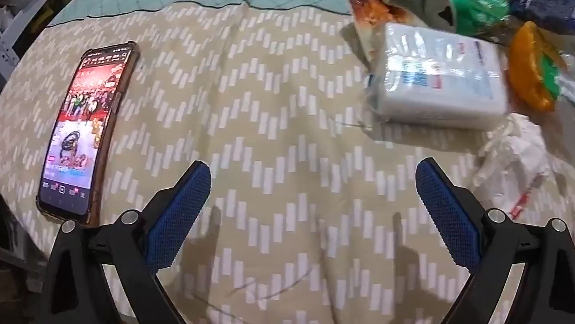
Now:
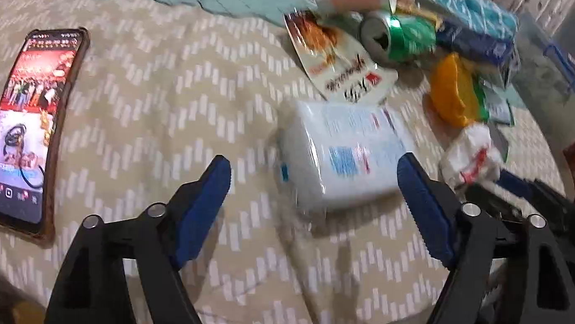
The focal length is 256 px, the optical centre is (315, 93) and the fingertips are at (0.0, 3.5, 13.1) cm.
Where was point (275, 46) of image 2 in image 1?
[328, 34]
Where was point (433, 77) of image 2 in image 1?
[509, 52]
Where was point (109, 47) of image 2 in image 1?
[157, 56]
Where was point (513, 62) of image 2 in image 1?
out of view
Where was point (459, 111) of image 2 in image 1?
[537, 90]
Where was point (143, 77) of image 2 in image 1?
[188, 80]
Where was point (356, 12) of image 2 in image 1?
out of view
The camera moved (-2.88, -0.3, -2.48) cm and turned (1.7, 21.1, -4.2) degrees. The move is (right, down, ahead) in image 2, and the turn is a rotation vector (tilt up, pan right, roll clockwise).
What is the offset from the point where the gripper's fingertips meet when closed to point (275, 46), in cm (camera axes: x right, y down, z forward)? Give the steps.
Match in image 1: (328, 34)
Lens distortion: small
Without the rotation = (328, 34) rotated by (-1.7, -21.1, 4.2) degrees = (236, 37)
Disparity in x = 236 - 275 = -39 px
Pixels from centre = 236 - 315 = -79 px
Depth = (focal length * move right - pixels from centre * move ahead) / disparity = (256 * (-2.88) - (-79) * (-2.48)) / (-39) = (-737.28 - 195.92) / (-39) = -933.2 / (-39) = 23.9 cm
Right of the camera ~ -3.9 cm
Down from the camera ~ -4.5 cm
Offset = (right, down, depth) - fingertips = (-3.9, -4.5, 23.9) - (0.0, 3.5, 13.1) = (-3.9, -8.0, 10.8) cm
Is that point where the fingertips would close? no
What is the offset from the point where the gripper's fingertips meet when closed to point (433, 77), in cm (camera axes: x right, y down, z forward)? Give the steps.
Match in image 1: (509, 52)
Lens distortion: too large to triangulate
Depth ~ 27.3 cm
Right of the camera ~ 13.6 cm
Down from the camera ~ -1.8 cm
Offset = (right, down, depth) - fingertips = (13.6, -1.8, 27.3) - (0.0, 3.5, 13.1) = (13.6, -5.3, 14.2) cm
Is that point where the fingertips would close? no
